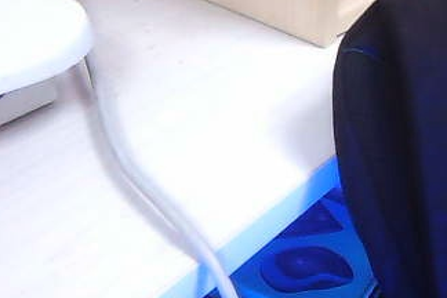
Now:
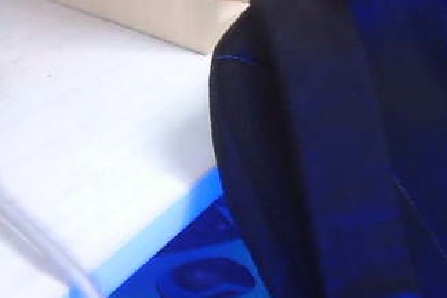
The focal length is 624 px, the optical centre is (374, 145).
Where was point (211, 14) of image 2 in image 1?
[333, 8]
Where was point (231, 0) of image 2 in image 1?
out of view
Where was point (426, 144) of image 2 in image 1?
out of view
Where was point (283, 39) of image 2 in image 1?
[409, 34]
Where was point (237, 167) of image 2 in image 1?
[357, 159]
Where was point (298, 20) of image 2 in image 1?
[425, 15]
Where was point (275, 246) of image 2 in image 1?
[388, 240]
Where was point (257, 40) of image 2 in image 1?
[383, 35]
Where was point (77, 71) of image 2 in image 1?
[206, 58]
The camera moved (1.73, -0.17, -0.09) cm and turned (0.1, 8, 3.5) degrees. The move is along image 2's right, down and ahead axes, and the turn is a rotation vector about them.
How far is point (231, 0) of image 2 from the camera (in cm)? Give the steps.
In image 1: out of view, so can't triangulate
Depth by eye ≈ 51.9 cm
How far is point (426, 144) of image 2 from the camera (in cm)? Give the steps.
In image 1: out of view, so can't triangulate
Depth by eye ≈ 42.7 cm
